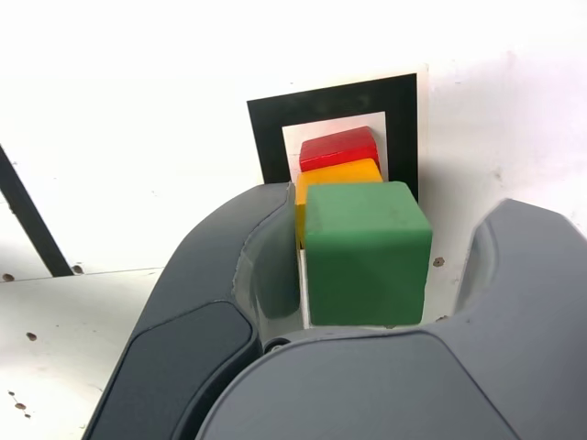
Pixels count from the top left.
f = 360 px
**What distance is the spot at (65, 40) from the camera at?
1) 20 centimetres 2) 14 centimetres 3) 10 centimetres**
1) 20 centimetres

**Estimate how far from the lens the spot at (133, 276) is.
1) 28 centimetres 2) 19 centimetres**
1) 28 centimetres

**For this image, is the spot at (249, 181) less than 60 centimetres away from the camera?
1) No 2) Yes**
2) Yes

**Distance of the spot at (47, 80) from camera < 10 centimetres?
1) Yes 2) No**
2) No

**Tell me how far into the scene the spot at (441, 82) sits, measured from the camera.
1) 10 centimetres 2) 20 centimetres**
2) 20 centimetres

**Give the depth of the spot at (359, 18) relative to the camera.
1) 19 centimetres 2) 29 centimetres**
1) 19 centimetres

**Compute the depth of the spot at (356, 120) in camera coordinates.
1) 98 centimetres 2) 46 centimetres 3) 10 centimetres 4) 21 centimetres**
4) 21 centimetres

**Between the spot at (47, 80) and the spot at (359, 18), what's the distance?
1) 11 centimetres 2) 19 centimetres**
2) 19 centimetres

